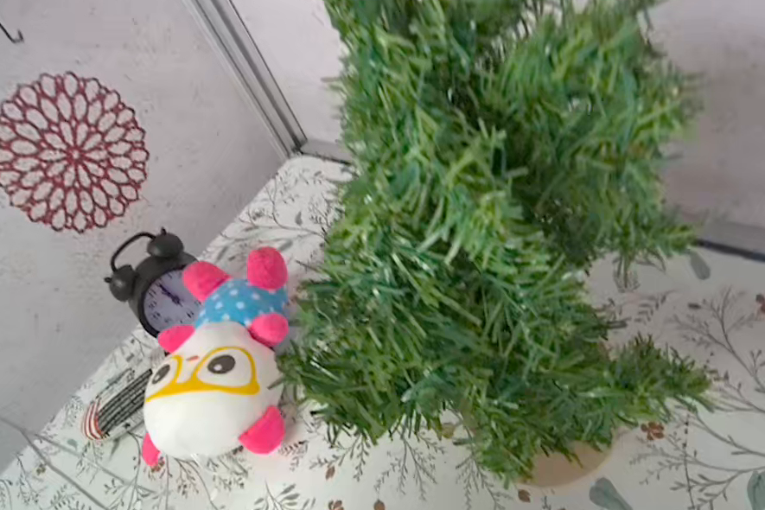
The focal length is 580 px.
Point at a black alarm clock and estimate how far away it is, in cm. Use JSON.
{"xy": [144, 284], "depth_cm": 61.1}
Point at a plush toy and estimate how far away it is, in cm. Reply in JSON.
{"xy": [213, 385], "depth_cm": 48.7}
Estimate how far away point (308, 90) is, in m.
0.773
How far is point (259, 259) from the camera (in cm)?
57.9
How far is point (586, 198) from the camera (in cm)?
21.9
